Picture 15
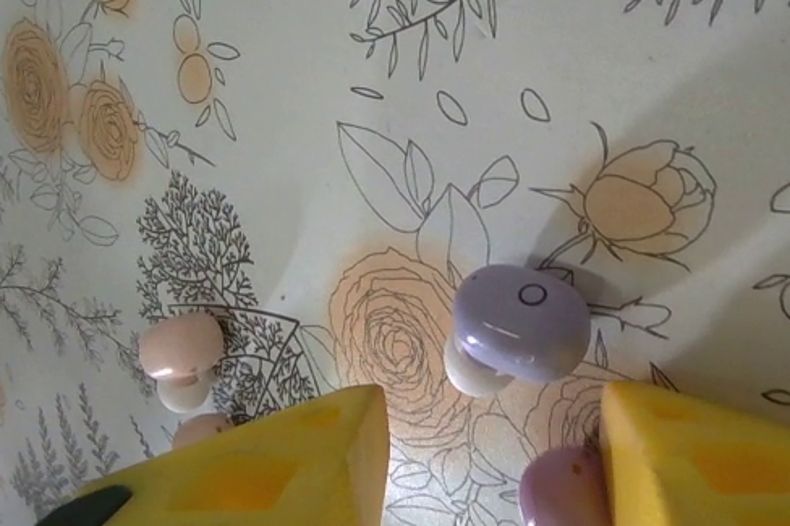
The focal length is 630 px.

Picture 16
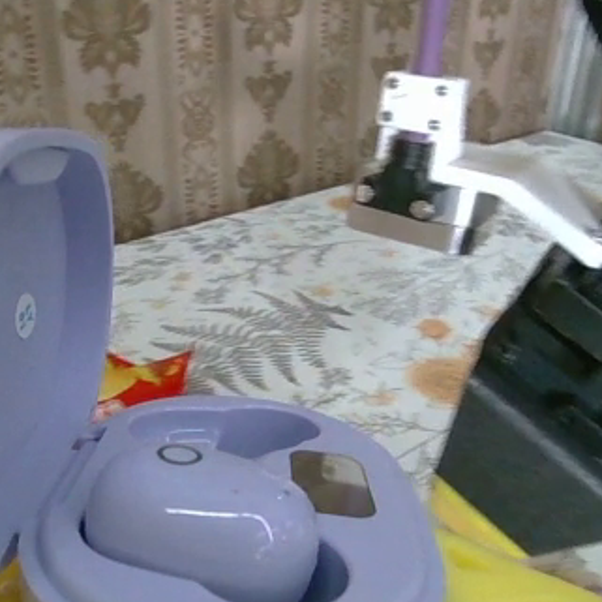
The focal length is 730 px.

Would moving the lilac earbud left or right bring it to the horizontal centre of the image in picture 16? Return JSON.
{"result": "right"}
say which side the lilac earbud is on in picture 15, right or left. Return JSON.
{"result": "right"}
